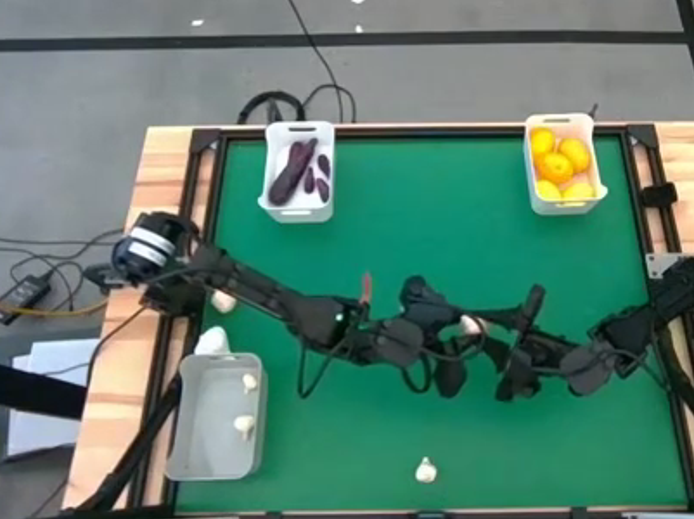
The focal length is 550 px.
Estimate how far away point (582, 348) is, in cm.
73.1
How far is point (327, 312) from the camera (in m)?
0.745
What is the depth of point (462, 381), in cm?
76.2
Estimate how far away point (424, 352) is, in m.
0.803
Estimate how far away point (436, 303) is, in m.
0.766
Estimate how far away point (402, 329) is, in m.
0.705
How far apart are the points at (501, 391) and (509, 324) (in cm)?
11.0
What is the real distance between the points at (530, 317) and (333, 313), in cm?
28.2
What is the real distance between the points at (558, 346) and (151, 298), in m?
0.643
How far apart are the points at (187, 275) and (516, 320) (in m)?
0.457
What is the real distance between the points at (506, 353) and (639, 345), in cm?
19.7
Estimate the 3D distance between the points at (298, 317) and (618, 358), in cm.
44.5
